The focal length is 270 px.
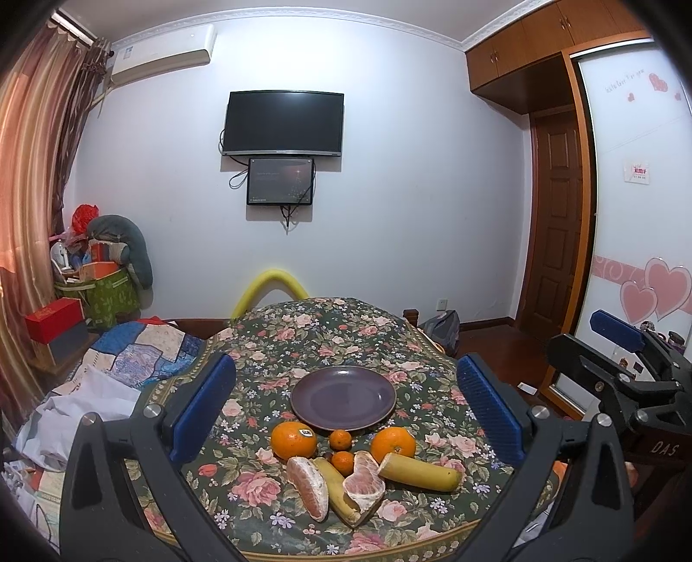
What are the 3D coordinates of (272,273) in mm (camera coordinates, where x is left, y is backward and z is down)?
(464, -1621, -31)

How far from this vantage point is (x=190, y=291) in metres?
1.55

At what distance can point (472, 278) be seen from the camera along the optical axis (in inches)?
79.83

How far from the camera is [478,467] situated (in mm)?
286

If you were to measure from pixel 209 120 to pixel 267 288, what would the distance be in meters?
1.18

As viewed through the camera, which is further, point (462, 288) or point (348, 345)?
point (462, 288)

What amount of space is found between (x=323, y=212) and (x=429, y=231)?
0.77 metres

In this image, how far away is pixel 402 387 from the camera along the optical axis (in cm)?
50.4

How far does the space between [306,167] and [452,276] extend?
1.34 metres

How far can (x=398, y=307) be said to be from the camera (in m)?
1.93

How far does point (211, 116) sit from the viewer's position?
1312 mm

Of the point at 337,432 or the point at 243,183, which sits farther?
the point at 243,183

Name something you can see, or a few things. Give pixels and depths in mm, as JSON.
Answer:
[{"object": "plate", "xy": [343, 395], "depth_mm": 474}, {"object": "banana", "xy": [335, 486], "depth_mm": 246}]

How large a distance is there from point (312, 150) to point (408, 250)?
0.93 meters

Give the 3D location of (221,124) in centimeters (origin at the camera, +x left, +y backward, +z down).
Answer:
(79.4, -134.3, -97.9)

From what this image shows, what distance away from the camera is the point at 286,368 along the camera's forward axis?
62.0cm

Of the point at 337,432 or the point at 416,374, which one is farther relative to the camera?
the point at 416,374

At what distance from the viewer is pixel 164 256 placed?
1453mm
